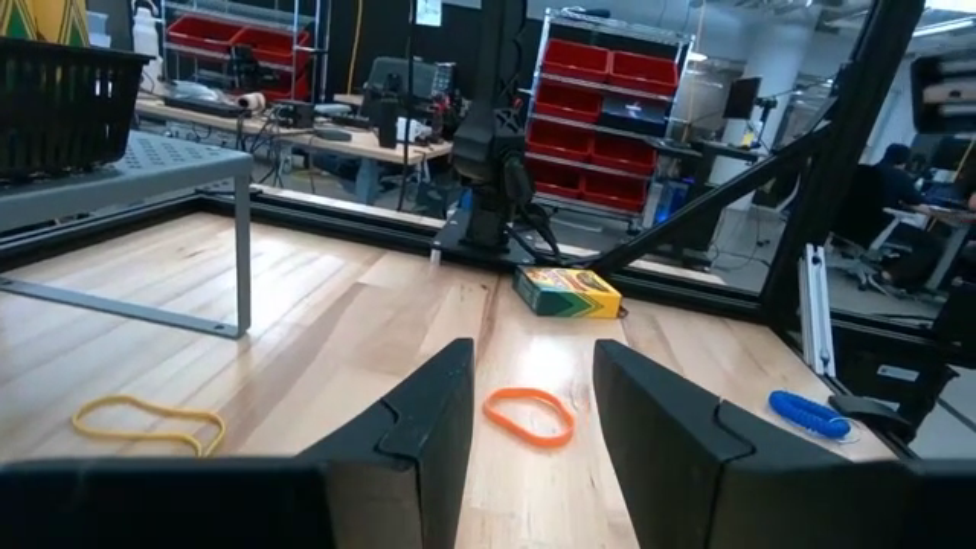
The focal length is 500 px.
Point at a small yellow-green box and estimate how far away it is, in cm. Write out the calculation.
Position in the image: (565, 292)
Edge pixels: (515, 290), (622, 295)
Span in pixels = √((622 - 515)² + (295 - 290)²) = 107 px
Real span ≈ 11.4 cm
Depth = focal length × real span / span in pixels = 500 × 11.4 / 107 = 53.3 cm
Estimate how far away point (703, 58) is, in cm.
382.1
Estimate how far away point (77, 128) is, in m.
0.208
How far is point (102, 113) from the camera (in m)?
0.218
